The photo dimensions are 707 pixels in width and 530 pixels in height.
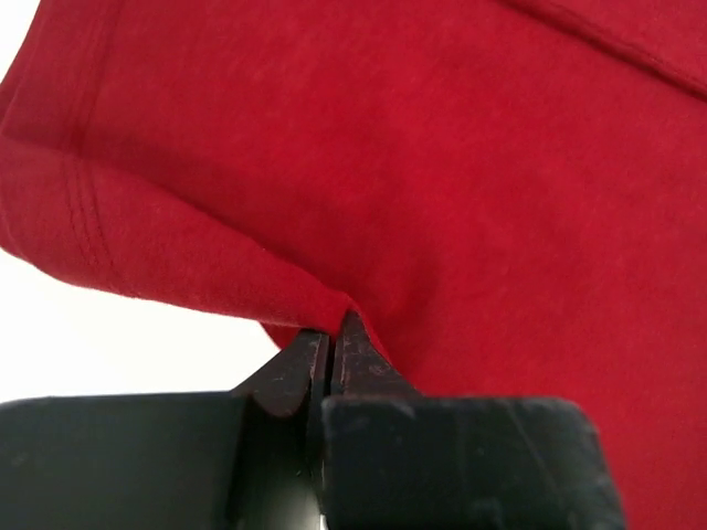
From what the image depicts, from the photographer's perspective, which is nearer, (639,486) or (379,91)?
(379,91)

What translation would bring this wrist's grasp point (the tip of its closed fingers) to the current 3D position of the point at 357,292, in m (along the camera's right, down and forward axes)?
(0.006, -0.007, 0.046)

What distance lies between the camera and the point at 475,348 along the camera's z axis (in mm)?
207

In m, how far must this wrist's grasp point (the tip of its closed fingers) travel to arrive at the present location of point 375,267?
0.052

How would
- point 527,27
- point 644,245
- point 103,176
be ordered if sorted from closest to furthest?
point 103,176 < point 527,27 < point 644,245

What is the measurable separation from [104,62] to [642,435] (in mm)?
311

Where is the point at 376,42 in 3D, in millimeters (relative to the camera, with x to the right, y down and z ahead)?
(8, -99, 186)

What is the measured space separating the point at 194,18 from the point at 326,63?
0.057 m

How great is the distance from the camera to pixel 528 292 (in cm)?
20.7

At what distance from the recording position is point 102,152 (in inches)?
6.99

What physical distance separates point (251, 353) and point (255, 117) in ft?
0.344

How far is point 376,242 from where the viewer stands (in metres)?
0.195

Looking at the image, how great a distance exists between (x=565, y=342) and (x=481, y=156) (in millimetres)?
101

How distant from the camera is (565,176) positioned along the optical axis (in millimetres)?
203

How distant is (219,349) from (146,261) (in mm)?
58

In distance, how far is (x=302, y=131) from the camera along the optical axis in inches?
7.35

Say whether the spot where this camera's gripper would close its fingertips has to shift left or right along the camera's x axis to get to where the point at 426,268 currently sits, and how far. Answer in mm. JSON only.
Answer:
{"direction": "right", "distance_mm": 38}

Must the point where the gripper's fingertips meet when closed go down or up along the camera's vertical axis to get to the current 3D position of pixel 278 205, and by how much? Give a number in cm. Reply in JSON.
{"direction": "up", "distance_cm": 4.5}

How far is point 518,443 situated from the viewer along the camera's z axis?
0.106 ft

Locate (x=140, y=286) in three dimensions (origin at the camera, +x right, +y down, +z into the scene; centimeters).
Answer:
(-8.0, 0.6, 16.0)

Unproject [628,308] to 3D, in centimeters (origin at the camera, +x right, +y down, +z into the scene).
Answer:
(13.7, 1.9, 21.6)

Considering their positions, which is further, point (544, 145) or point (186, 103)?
point (544, 145)

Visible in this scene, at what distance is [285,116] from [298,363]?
0.413 ft

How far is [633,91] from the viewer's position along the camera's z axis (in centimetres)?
20.2

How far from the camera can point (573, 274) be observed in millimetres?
209

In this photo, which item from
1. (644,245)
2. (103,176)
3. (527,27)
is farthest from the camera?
(644,245)

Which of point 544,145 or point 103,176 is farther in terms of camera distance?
point 544,145
